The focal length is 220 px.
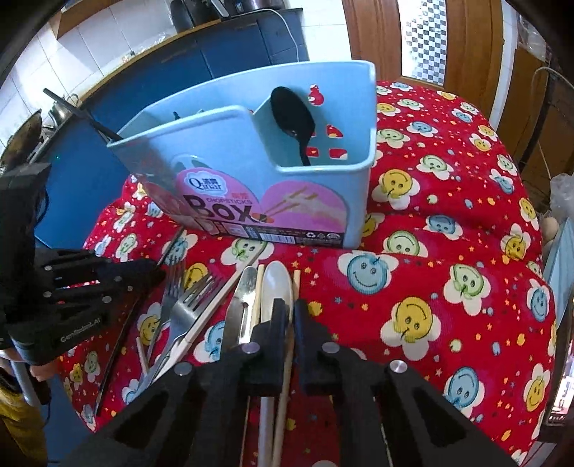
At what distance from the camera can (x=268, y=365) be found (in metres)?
0.07

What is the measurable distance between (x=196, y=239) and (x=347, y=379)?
0.17m

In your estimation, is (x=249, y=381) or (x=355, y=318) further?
(x=355, y=318)

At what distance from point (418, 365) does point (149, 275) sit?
20.6cm

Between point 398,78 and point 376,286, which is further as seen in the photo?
point 398,78

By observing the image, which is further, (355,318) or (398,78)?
(398,78)

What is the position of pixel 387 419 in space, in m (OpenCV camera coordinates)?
(0.033, 0.057, 0.052)

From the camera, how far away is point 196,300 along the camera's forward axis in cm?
14.7

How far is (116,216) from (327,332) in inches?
12.86

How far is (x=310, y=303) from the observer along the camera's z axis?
133 millimetres

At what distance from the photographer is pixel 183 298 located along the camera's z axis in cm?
14.9

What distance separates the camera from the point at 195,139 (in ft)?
0.30

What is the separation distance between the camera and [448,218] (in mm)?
150

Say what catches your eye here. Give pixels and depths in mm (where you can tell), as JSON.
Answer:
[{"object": "pale wooden chopstick", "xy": [296, 287]}, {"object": "light-blue plastic chopstick box", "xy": [251, 187], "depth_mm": 116}]

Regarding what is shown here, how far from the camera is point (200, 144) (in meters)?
0.09

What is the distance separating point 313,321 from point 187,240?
0.466ft

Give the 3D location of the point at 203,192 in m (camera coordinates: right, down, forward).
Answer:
(-0.054, -0.037, 0.130)

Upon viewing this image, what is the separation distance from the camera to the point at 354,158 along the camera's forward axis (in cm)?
14.5
